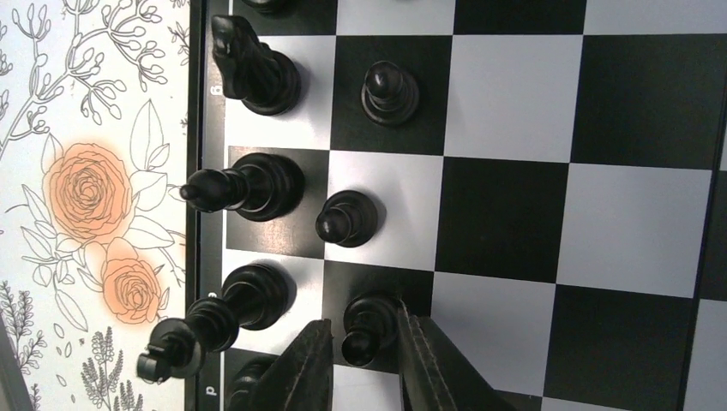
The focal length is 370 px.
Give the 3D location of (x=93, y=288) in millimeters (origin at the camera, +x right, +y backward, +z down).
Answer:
(-108, -145, 32)

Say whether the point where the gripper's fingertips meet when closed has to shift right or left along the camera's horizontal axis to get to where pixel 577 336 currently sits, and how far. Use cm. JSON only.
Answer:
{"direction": "right", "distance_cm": 5.4}

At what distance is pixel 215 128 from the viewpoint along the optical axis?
110mm

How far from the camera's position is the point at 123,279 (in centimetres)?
14.2

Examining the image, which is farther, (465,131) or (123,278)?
(123,278)

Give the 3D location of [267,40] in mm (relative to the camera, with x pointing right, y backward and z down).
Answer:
(-28, -105, -48)

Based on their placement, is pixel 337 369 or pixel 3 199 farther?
pixel 3 199

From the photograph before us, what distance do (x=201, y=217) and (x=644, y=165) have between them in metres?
0.12

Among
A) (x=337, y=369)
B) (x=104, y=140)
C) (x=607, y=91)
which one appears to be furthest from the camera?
(x=104, y=140)

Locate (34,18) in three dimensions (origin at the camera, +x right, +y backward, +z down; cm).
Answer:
(-12.6, -13.9, -7.2)

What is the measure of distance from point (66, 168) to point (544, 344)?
17.9 cm

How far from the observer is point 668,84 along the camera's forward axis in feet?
0.29

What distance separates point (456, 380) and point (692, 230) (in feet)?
0.24

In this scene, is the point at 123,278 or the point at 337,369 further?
the point at 123,278

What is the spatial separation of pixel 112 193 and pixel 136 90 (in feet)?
0.13

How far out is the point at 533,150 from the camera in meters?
0.10

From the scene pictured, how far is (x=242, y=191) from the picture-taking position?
8.8cm

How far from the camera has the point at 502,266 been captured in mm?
99

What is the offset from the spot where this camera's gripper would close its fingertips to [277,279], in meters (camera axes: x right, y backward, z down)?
(-0.028, -0.012, -0.013)

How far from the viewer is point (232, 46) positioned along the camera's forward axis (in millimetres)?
76

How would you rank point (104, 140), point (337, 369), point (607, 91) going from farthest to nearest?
point (104, 140) → point (337, 369) → point (607, 91)

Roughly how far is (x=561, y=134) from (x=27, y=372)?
0.724 feet

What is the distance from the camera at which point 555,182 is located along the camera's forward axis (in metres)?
0.09

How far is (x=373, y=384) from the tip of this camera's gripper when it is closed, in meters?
0.02

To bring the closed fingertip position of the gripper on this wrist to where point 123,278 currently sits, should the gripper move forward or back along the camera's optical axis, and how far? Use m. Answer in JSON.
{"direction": "forward", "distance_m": 0.046}

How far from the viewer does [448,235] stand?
100 mm

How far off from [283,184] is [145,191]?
0.227 feet
